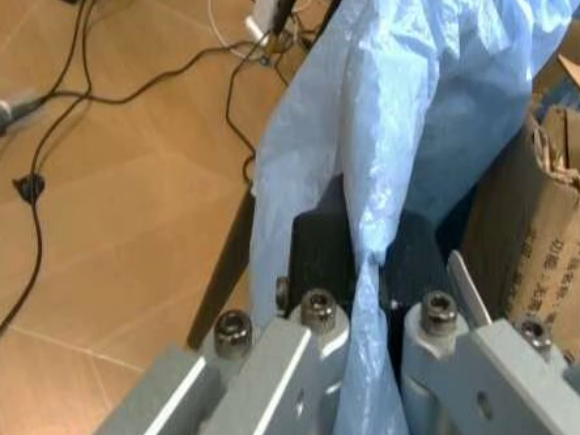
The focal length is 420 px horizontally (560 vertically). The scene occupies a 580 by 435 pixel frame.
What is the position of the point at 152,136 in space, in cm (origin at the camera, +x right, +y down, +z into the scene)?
(-32.5, -14.6, 103.0)

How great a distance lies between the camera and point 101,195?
0.921 m

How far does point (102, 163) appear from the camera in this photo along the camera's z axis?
3.131 ft

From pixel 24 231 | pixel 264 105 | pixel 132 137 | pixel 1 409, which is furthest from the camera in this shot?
pixel 264 105

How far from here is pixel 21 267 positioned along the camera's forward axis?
808 millimetres

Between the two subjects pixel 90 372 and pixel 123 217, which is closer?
pixel 90 372

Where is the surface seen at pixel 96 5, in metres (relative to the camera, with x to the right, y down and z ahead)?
(-0.514, -0.424, 1.150)

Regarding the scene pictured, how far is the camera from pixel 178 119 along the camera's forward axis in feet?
3.533

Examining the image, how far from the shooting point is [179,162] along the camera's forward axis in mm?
1024

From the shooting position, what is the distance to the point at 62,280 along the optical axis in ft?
2.695

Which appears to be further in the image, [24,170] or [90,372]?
[24,170]

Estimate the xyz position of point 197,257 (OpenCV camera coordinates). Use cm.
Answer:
(-19.5, 6.5, 93.1)

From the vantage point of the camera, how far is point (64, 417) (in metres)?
0.729

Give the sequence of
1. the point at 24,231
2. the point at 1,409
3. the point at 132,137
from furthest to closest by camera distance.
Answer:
the point at 132,137 → the point at 24,231 → the point at 1,409

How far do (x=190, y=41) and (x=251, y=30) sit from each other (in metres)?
0.198

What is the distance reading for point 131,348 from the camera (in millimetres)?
810

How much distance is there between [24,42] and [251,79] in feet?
1.814

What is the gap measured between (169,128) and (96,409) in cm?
51.2

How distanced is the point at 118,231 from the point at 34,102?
0.976 ft

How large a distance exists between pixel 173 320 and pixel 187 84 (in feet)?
1.655

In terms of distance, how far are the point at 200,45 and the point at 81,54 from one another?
30.8 cm

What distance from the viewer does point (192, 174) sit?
1.022 metres
